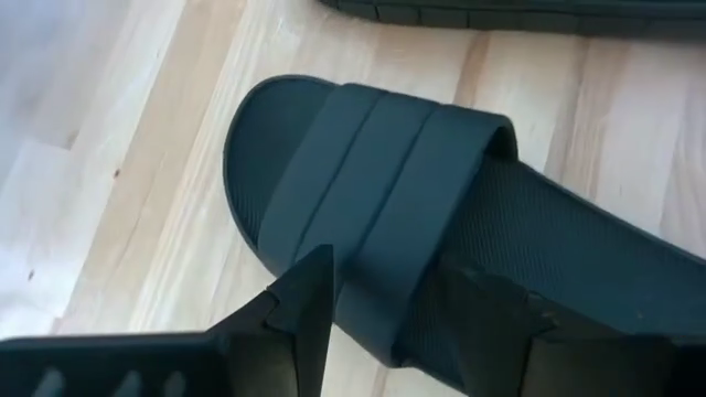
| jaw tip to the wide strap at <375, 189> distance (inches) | 1 |
